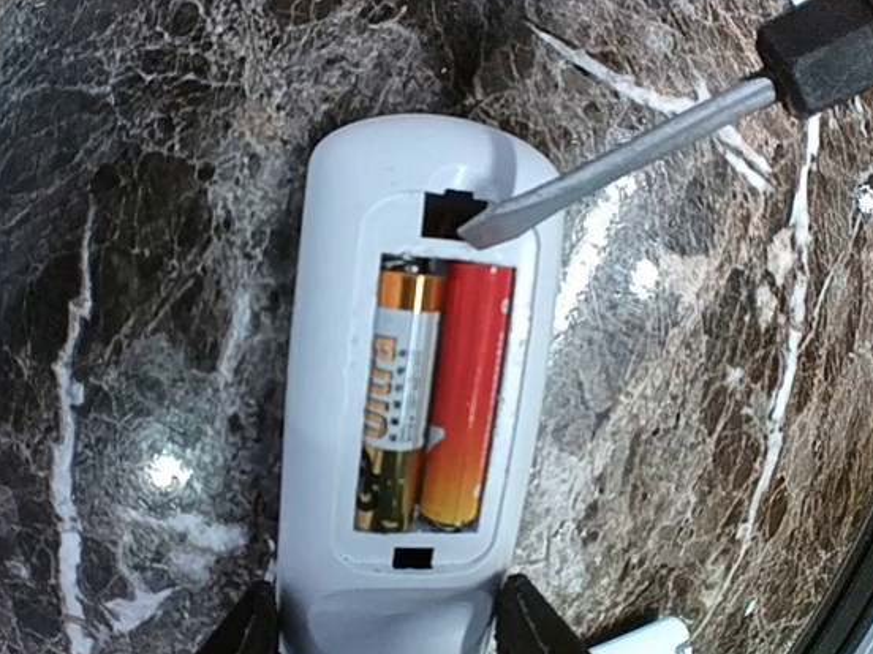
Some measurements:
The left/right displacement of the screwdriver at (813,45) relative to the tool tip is 4cm to the right.
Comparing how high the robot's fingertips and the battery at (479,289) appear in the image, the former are lower.
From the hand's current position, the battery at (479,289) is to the right.
